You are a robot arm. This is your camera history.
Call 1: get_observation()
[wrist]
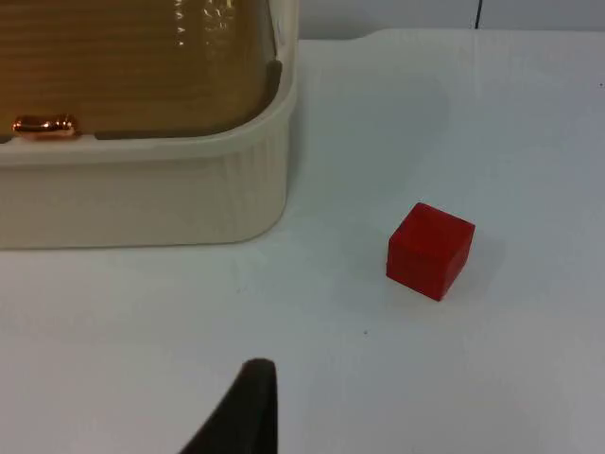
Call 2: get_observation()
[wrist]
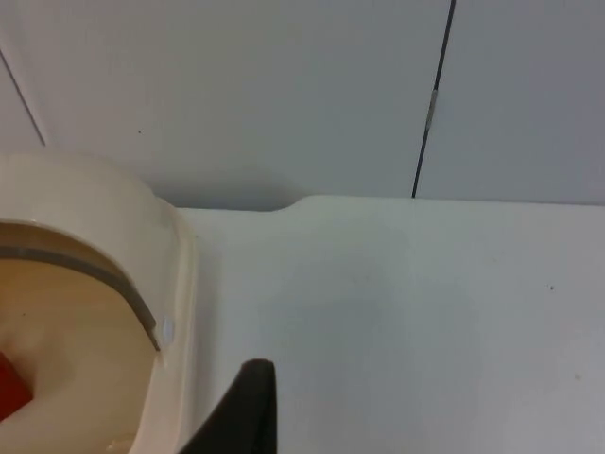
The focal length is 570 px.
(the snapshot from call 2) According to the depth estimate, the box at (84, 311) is 20.4 inches from the camera.
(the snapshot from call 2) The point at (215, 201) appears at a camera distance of 26.5 inches.
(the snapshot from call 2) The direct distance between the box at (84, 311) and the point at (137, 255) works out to 8.2 inches.
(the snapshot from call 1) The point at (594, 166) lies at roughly 21.7 inches from the camera.
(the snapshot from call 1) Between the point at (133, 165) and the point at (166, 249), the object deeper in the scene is the point at (166, 249).
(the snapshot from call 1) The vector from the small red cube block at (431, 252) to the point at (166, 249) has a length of 9.2 inches.
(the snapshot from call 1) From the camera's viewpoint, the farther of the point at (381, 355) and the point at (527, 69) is the point at (527, 69).
